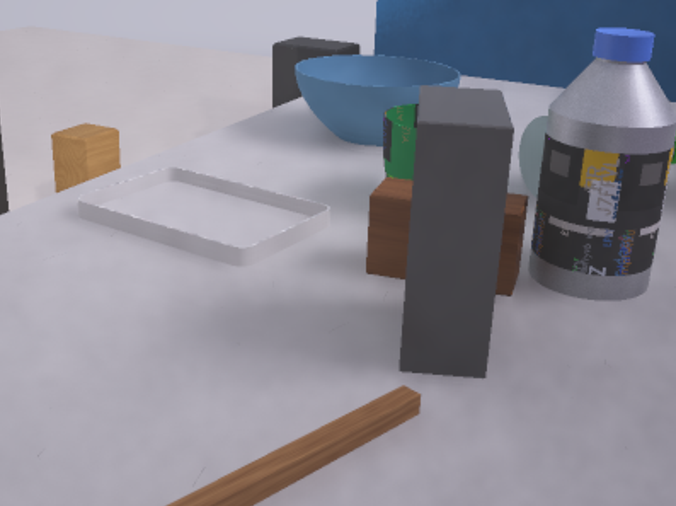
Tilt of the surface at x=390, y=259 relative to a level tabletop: 90°
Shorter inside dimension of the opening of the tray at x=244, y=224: 9.2cm
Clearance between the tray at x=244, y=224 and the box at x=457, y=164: 9.5cm
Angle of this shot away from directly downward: 68°
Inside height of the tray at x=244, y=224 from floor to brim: 1.0cm
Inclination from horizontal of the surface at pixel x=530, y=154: 90°
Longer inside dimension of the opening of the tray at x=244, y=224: 13.9cm
